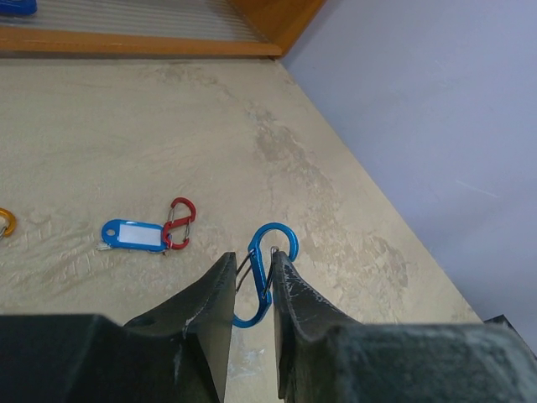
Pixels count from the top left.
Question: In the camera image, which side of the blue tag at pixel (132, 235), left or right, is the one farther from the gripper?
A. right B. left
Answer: B. left

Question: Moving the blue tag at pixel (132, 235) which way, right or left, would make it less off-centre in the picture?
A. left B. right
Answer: B. right

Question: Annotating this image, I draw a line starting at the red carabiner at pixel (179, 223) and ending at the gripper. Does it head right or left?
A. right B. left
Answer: A. right

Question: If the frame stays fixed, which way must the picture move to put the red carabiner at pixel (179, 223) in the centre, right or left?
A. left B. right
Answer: B. right

